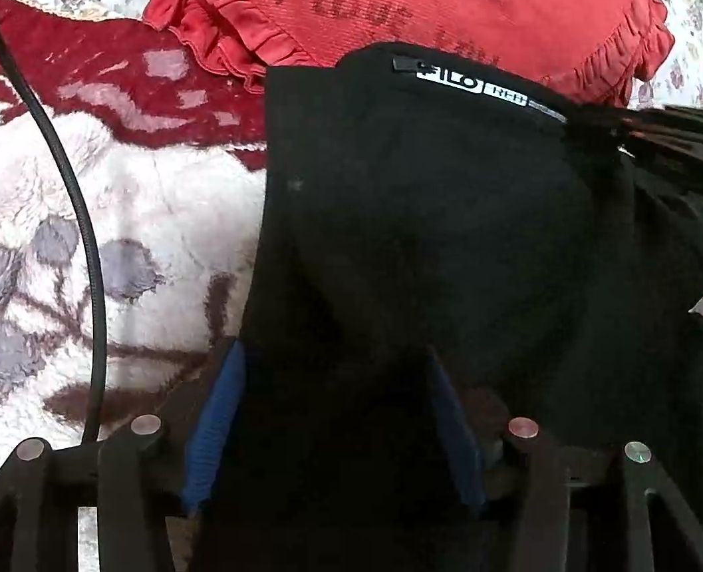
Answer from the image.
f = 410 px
### Compare the depth of the black pants at [423, 230] and the spot at pixel [599, 49]. Which is farther?
the spot at pixel [599, 49]

### Could you tell me how far apart the spot at pixel [22, 229] and the spot at pixel [339, 372] really are? No need to be exact.
approx. 5in

### So how far away from us is the spot at pixel [356, 455] in this picture? No need to be exact.
approx. 5in

### Give the depth of the spot at pixel [78, 286] relative to the camera. No need to be exact.
approx. 5in

### Please determine how far apart the black pants at [423, 230] and the spot at pixel [24, 287] are. No need to be exact.
approx. 6in

### How far from the spot at pixel [64, 207] is the spot at pixel [356, 455]? No need to be exact.
approx. 6in

